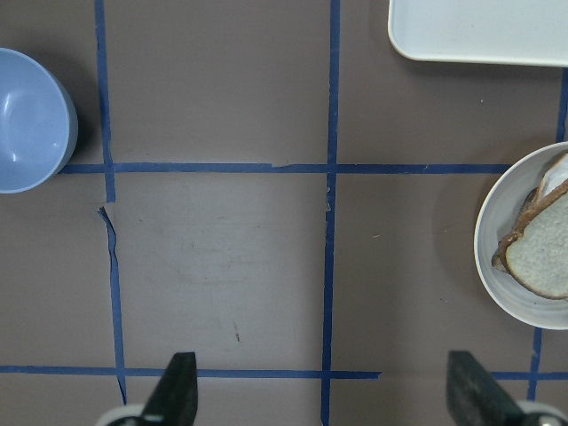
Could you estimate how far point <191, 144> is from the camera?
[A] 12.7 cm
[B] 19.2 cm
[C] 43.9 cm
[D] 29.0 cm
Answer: C
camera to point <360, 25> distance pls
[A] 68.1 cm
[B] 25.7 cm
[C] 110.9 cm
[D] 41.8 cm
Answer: D
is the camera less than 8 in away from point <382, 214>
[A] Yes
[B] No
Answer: B
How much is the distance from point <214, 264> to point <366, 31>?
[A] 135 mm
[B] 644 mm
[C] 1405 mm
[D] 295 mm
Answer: D
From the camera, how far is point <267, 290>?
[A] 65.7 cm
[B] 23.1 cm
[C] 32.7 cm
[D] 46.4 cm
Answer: D
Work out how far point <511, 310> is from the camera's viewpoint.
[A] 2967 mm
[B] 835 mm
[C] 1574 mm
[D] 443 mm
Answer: D
